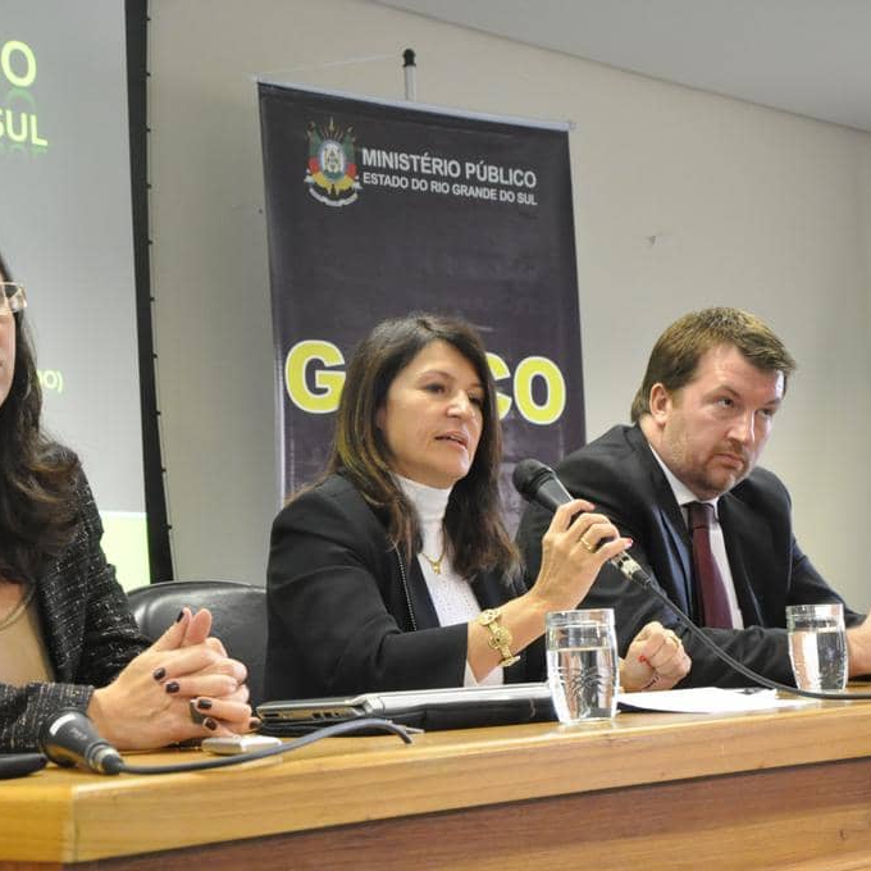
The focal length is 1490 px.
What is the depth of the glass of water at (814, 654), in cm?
193.8
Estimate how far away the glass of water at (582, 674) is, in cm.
153.2
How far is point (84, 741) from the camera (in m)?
1.138
